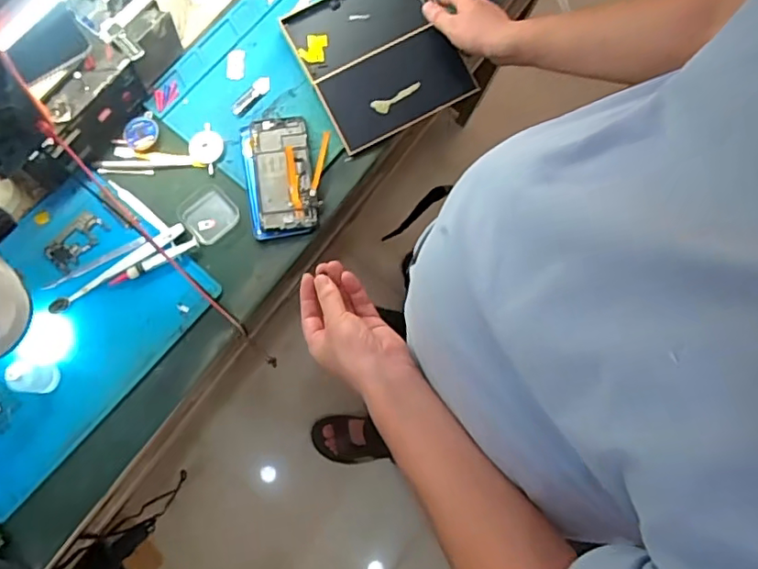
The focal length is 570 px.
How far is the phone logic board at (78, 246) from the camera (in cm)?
70.3
